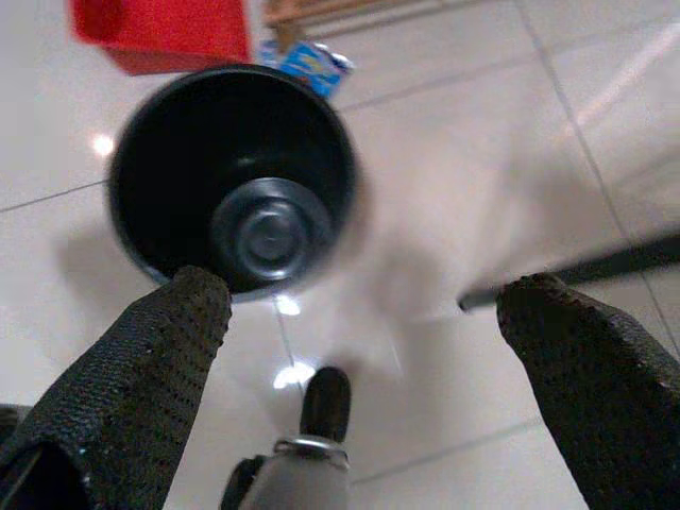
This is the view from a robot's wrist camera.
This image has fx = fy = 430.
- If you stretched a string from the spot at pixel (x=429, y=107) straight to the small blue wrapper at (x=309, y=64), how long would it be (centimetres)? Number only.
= 21.2
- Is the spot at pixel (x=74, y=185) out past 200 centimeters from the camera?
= No.
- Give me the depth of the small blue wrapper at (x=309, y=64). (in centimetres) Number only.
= 71.2
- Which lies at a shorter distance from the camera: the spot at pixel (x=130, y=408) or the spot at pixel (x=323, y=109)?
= spot at pixel (x=130, y=408)
